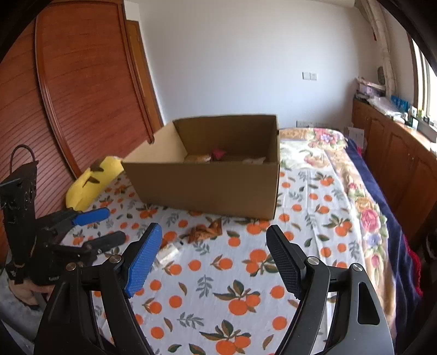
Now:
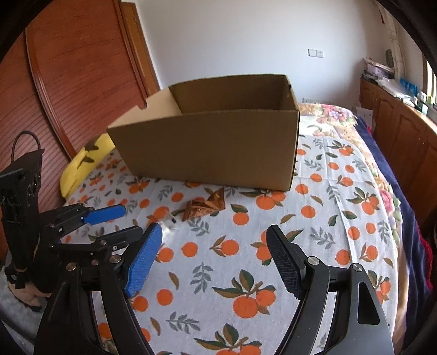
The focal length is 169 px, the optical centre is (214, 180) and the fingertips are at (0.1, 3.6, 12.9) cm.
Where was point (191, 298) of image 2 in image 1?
[196, 301]
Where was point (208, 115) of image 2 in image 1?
[209, 165]
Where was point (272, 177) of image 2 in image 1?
[259, 210]
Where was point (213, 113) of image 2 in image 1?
[213, 163]
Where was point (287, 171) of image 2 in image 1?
[270, 205]
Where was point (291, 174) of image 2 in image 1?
[274, 208]
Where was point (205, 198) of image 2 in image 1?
[206, 225]
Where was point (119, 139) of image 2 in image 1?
[132, 173]
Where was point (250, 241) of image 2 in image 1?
[241, 258]
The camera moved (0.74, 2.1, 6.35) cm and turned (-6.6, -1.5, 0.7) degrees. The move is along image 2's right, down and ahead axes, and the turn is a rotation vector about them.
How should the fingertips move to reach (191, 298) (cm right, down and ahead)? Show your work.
In image 1: (196, 301)
Lens distortion: too large to triangulate
Depth by eye ≈ 14.8 cm
Right of the camera ≈ -2.5 cm
Down from the camera ≈ 12.7 cm
From the fingertips = (right, down, depth) - fingertips = (-2.5, 12.7, 14.8) - (0.1, 3.6, 12.9) = (-2.6, 9.1, 1.9) cm
Would closing now pinch that exact spot? no
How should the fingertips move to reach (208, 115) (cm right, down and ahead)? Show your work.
In image 1: (209, 165)
Lens distortion: too large to triangulate
Depth by eye ≈ 17.4 cm
Right of the camera ≈ -0.6 cm
Down from the camera ≈ -7.1 cm
From the fingertips = (right, down, depth) - fingertips = (-0.6, -7.1, 17.4) - (0.1, 3.6, 12.9) = (-0.7, -10.7, 4.5) cm
Would closing now pinch that exact spot? no
